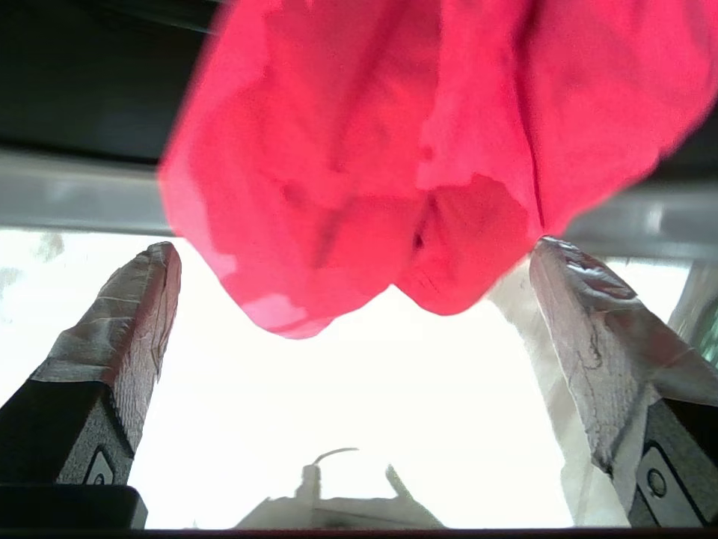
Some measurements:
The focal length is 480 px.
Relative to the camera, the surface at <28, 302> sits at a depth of 631 millimeters.
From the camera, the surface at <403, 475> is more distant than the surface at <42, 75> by 453 millimeters.
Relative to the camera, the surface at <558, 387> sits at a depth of 610 millimeters.
